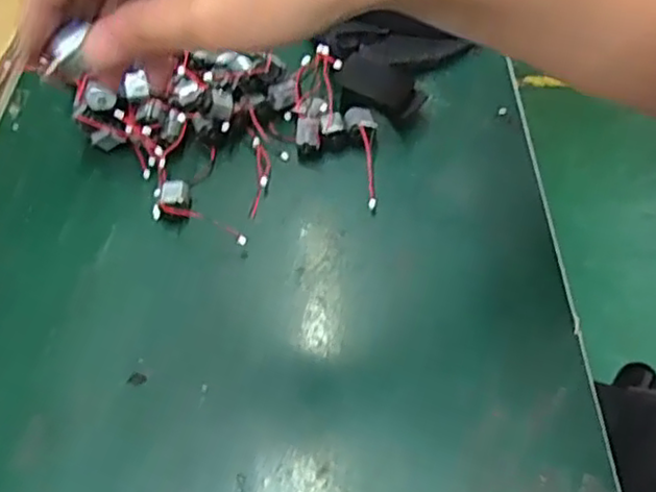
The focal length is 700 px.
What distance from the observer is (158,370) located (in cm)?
39.5

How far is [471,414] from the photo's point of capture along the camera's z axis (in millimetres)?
373

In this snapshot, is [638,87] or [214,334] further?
[214,334]

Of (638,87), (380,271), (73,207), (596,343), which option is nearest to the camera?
(638,87)

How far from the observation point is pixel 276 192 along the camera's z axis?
46.9 centimetres

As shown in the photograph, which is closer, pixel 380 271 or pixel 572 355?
pixel 572 355

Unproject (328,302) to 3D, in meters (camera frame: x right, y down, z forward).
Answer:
(0.000, 0.033, 0.411)

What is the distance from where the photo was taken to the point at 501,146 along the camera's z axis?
0.50 metres

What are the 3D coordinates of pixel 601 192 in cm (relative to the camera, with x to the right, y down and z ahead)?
(49.4, -9.7, 127.2)

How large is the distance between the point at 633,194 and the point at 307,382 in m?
1.07

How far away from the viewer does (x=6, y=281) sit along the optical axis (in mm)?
437

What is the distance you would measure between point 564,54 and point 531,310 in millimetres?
152

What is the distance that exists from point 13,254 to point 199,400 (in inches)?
6.78

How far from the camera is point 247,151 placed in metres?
0.50

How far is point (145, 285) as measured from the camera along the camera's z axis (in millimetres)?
428

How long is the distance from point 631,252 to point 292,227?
38.28 inches

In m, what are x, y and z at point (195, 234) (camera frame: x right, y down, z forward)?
(-0.086, -0.008, 0.455)

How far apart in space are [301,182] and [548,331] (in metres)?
0.18

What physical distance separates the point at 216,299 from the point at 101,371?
7.7cm

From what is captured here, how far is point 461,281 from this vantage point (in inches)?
17.29

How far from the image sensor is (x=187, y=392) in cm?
38.5

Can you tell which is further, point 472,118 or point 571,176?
point 571,176

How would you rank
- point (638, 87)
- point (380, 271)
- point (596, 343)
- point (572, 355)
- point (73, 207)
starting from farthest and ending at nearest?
1. point (596, 343)
2. point (73, 207)
3. point (380, 271)
4. point (572, 355)
5. point (638, 87)
